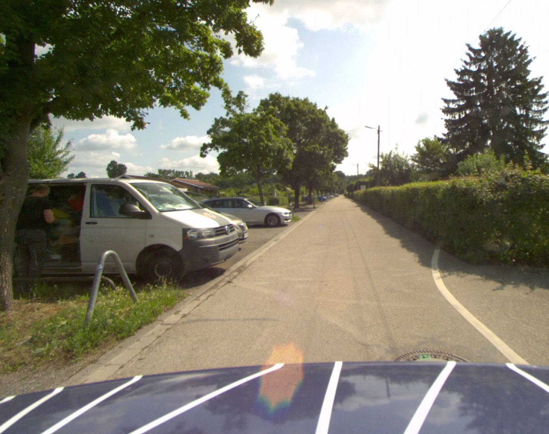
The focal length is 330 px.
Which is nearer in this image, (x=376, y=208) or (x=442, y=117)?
(x=376, y=208)

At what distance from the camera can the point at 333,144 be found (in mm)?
31244

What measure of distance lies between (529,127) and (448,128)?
6.98 meters

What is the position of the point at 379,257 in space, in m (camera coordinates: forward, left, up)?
(7.98, -2.64, -1.01)

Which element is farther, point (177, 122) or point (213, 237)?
point (177, 122)

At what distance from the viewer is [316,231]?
14.2m

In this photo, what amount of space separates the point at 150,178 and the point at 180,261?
21729 mm

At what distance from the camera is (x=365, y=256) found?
8.29 metres

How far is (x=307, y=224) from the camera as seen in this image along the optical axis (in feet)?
56.8

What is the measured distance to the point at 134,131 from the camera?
4711mm

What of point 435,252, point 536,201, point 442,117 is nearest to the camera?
point 536,201

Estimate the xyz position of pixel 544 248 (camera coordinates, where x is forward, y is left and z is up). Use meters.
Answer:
(5.28, -4.89, -0.59)

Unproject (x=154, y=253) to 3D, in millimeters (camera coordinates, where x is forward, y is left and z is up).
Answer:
(6024, 1874, -571)

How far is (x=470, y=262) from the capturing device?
628 cm

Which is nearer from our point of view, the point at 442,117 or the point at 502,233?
the point at 502,233

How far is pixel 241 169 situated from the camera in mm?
16984

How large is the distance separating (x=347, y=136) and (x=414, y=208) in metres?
24.3

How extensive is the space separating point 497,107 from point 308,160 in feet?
60.3

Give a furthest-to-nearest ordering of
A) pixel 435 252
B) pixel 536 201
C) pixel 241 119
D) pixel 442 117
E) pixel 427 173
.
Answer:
1. pixel 427 173
2. pixel 442 117
3. pixel 241 119
4. pixel 435 252
5. pixel 536 201

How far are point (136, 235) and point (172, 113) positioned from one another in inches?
126

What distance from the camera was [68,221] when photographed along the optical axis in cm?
743

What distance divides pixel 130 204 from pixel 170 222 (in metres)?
0.71

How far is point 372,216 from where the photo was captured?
65.0ft
